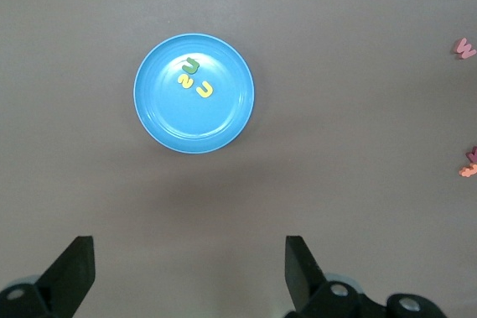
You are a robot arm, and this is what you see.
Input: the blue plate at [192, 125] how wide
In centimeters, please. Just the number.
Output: 19.7
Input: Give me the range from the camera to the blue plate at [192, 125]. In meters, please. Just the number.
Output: 0.559
